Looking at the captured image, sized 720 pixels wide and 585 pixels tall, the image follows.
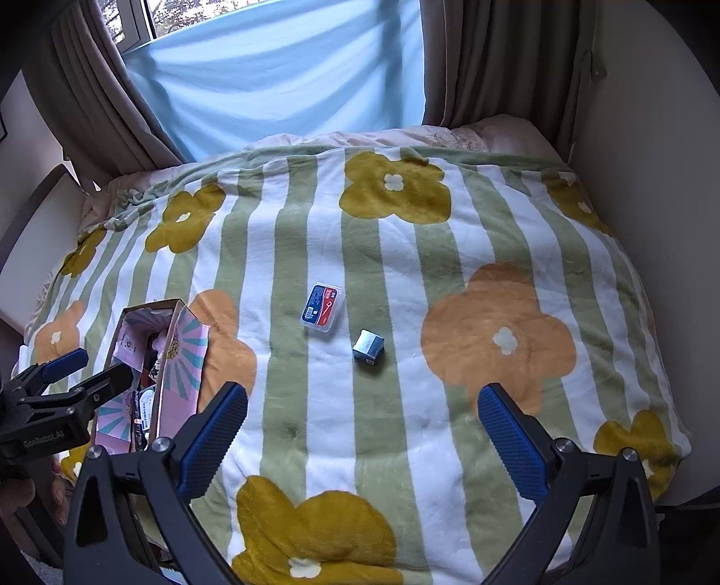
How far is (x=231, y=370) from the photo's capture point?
42.7cm

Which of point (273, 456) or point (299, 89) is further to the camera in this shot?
point (299, 89)

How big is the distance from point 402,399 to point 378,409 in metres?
0.039

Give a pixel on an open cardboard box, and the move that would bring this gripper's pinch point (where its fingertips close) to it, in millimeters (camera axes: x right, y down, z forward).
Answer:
(180, 360), offset (-293, 50, 243)

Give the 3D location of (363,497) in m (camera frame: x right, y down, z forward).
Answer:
(0.004, 0.244, 0.293)

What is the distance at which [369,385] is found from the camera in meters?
0.409

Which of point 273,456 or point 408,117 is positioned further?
point 408,117

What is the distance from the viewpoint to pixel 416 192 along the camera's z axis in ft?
1.803

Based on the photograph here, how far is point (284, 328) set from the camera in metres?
0.468

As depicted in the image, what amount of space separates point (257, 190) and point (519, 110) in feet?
2.941

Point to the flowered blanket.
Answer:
[450,252]

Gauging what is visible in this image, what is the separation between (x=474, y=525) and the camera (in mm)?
248

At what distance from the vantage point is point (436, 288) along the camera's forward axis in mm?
466

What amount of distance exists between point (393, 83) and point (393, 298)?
0.860 meters

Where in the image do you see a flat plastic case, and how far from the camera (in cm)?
(322, 307), 45.1 cm

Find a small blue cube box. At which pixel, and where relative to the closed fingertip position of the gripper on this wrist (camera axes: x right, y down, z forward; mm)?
[368,347], offset (11, 24, 283)

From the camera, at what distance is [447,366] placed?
40.5 cm

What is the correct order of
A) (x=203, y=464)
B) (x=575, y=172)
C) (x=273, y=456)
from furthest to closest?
(x=575, y=172) > (x=273, y=456) > (x=203, y=464)

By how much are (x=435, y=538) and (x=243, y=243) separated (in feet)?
2.038

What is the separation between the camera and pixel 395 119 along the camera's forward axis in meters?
0.893

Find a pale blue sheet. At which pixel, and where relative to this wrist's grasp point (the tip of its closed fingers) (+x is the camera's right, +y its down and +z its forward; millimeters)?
(288, 77), offset (-261, -871, 584)

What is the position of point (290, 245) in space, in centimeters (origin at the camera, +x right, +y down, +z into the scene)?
(-13.8, -12.2, 52.5)
